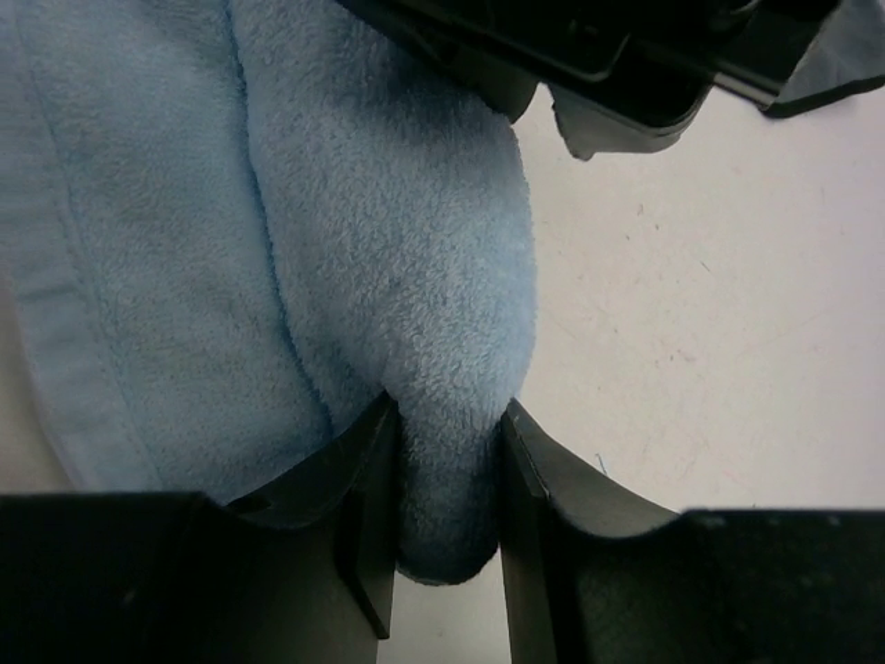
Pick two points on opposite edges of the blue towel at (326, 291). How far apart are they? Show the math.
Real size ≈ 12.1 cm
Endpoints: (13, 291), (534, 291)
Size in the image = 534 - 13 = 521 px
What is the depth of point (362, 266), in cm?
12.2
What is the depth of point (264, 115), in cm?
12.7
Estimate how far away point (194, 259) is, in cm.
13.4
